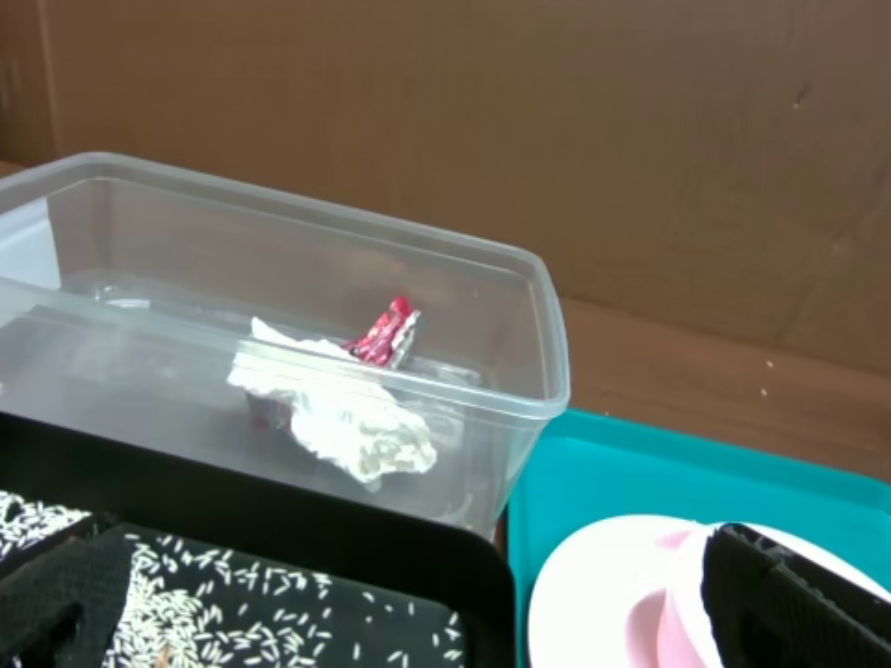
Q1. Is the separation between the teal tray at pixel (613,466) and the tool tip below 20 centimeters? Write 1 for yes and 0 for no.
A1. 0

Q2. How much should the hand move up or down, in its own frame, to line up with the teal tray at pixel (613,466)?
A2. 17.8 centimeters down

